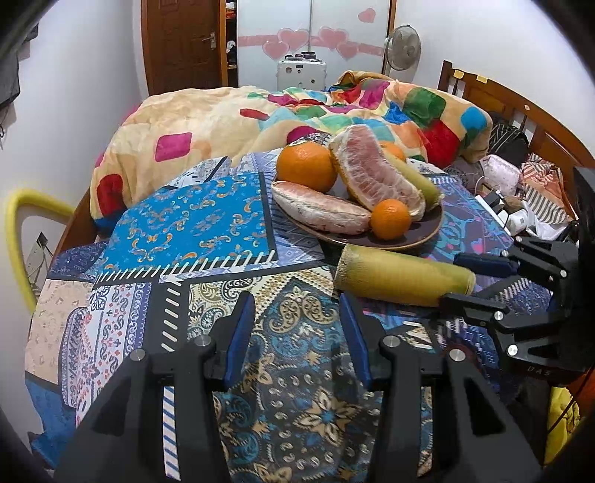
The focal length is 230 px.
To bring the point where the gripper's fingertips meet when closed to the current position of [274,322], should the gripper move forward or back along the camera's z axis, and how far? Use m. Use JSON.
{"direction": "forward", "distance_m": 0.024}

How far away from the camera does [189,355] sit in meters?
0.066

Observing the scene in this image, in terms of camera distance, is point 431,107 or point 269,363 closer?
point 269,363

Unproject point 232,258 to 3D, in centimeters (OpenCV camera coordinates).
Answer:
(-5.7, 1.7, 19.5)

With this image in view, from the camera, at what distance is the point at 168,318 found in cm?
15.0

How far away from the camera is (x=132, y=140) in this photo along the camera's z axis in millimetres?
446

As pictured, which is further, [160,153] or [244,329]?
[160,153]

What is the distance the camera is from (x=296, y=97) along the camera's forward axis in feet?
2.826

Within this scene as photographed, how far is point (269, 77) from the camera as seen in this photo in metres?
1.576

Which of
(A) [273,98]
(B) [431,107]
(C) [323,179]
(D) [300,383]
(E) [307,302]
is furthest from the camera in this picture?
(A) [273,98]

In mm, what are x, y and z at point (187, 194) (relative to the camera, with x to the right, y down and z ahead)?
(-136, -55, 254)

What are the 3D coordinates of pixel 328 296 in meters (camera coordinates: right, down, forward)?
(0.023, 0.044, 0.170)

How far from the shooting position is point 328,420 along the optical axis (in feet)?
0.342

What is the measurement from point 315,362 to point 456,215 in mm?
254

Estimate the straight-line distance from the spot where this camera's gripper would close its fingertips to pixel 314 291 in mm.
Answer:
45

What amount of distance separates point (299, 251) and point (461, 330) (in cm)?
15.8

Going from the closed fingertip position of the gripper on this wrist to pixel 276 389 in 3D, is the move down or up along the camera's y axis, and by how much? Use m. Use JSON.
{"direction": "down", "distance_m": 0.058}

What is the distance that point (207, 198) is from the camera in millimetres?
254

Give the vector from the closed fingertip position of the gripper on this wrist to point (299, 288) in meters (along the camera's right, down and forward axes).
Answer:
(0.001, 0.003, 0.044)

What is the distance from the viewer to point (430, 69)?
119.0cm

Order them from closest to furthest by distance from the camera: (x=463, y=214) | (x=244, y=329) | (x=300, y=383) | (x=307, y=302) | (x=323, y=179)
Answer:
(x=244, y=329) → (x=300, y=383) → (x=307, y=302) → (x=323, y=179) → (x=463, y=214)

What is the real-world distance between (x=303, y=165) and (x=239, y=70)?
1910 mm

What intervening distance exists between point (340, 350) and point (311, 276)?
0.065m

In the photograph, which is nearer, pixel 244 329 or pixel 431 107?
pixel 244 329

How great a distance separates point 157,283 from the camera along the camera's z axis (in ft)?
0.563

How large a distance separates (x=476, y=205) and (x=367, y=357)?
321 millimetres

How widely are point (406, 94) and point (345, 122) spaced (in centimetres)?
33.2
